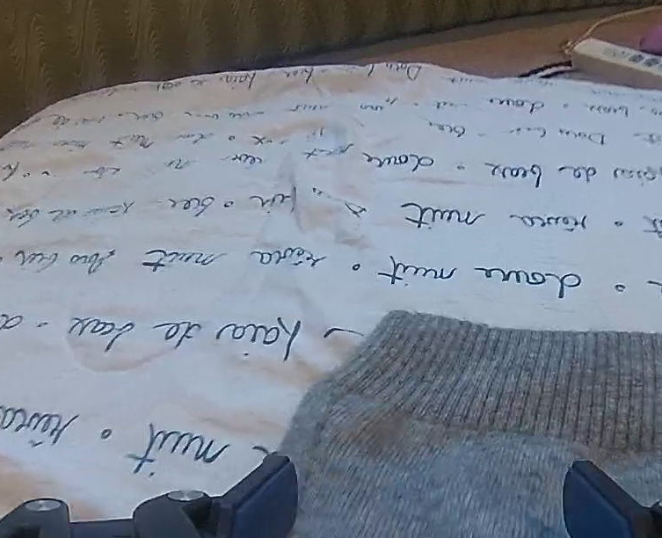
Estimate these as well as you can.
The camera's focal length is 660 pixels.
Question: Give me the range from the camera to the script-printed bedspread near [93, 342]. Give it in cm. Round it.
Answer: 29 cm.

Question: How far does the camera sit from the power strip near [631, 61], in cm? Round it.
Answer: 76 cm.

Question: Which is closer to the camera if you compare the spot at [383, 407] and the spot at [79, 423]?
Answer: The spot at [383, 407].

